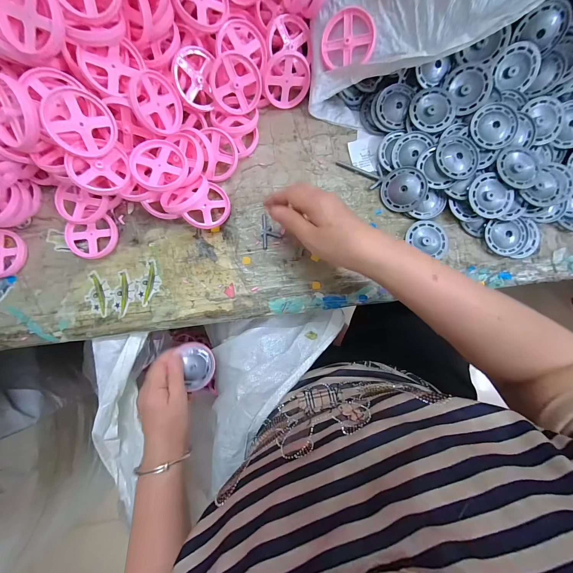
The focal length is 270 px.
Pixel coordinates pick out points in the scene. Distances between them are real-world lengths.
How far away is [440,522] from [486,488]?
0.037 metres

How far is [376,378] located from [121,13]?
1.628 feet

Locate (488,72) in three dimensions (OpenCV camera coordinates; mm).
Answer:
(261, -277, 347)

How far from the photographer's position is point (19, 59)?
0.931 ft

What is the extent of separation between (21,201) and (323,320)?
1.455 feet

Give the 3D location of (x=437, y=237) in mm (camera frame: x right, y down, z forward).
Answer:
(206, -67, 367)

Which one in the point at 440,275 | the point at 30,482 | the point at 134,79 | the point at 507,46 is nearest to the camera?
the point at 440,275

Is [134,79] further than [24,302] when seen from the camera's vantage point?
No

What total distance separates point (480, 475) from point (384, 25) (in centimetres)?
46.4

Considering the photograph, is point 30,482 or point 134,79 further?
point 30,482

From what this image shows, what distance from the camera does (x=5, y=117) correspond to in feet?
0.920

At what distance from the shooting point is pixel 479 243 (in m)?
0.370

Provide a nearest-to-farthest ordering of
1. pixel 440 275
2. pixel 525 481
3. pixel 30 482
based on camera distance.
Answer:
pixel 525 481 → pixel 440 275 → pixel 30 482

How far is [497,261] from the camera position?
1.217ft

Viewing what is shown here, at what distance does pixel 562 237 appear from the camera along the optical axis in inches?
14.56

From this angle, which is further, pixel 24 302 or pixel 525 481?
pixel 24 302

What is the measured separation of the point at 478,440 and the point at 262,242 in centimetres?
30.0

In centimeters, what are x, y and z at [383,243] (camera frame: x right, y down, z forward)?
(9.1, -4.1, 25.2)

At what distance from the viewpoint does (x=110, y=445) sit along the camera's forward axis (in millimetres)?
376

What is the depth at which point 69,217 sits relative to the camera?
13.85 inches

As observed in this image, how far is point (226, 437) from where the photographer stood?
0.353 m

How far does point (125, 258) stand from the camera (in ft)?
1.218

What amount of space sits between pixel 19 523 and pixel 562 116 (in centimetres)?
100.9
